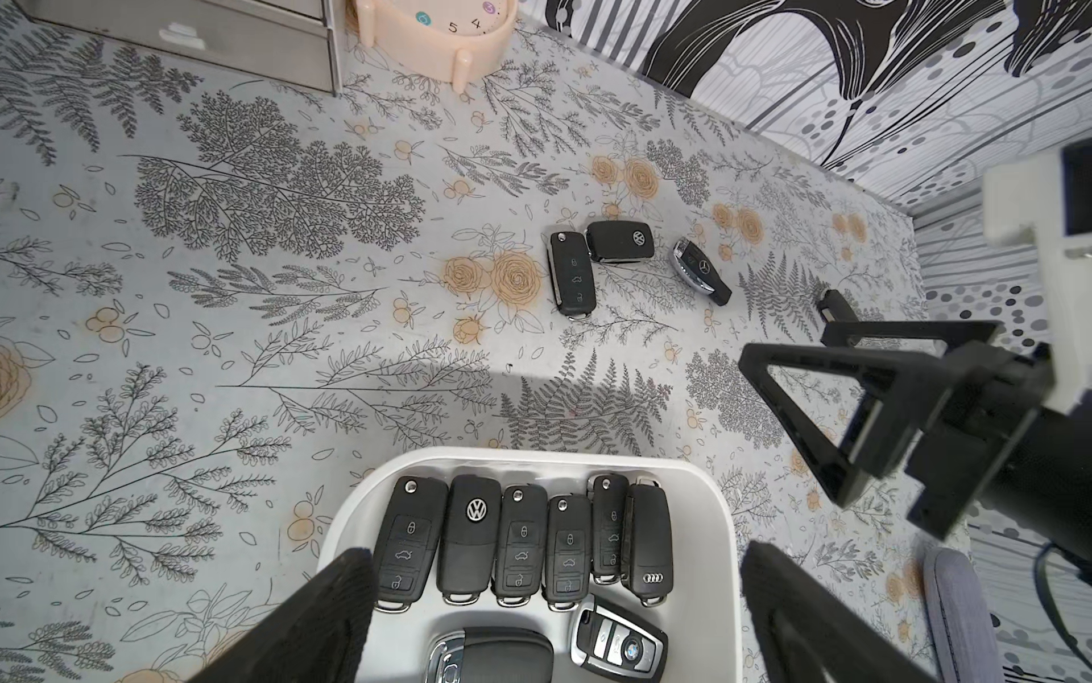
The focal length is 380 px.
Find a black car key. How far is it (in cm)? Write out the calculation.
Location: (468, 548)
Edges: (444, 537), (496, 545)
Size in the image = sqrt((496 - 444)^2 + (545 - 537)^2) = 53 px
Actual size ≈ 3.3 cm
Distance from the camera = focal length * actual size / size in the image = 380 * 3.3 / 53 = 23.7 cm
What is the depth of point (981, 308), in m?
0.568
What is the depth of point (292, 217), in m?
0.248
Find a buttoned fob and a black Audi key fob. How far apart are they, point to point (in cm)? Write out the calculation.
Buttoned fob: at (570, 508), depth ≈ 26.7 cm
Black Audi key fob: at (521, 534), depth ≈ 25.0 cm
Difference across the image ≈ 3.4 cm
Depth difference = 26.7 - 25.0 = 1.7 cm
Straight-line distance = sqrt(difference across the image^2 + depth difference^2) = sqrt(3.4^2 + 1.7^2) = 3.8 cm
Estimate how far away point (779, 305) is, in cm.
42.8
